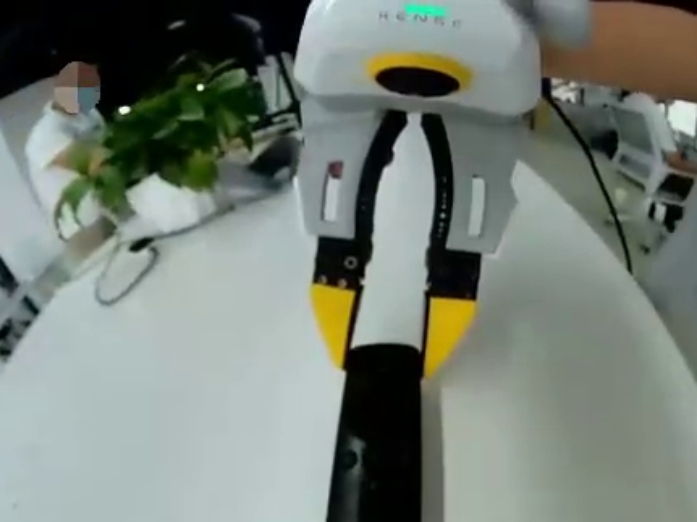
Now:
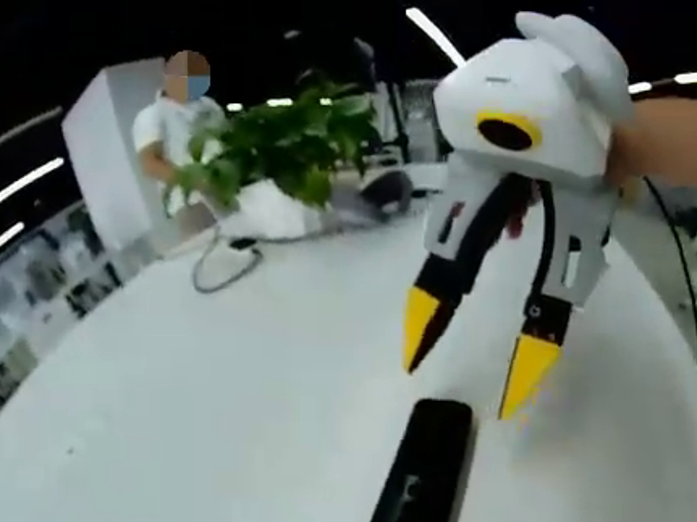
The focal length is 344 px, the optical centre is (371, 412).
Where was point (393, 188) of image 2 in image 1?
[283, 154]
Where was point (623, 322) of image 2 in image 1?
[548, 247]
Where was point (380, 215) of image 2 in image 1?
[273, 184]
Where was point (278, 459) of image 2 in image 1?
[202, 470]
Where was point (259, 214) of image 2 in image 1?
[152, 211]
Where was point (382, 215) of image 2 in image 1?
[275, 184]
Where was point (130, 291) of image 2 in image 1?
[43, 323]
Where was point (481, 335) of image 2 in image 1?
[392, 287]
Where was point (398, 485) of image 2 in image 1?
moved
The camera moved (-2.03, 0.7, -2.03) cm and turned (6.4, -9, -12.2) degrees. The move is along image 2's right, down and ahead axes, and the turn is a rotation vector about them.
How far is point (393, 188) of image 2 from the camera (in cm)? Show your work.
Same point in image 1: (283, 154)
Lens distortion: too large to triangulate
Depth by eye ≈ 55.1 cm
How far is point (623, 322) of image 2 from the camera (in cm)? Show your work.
Same point in image 1: (548, 247)
Lens distortion: too large to triangulate
Depth by eye ≈ 26.0 cm
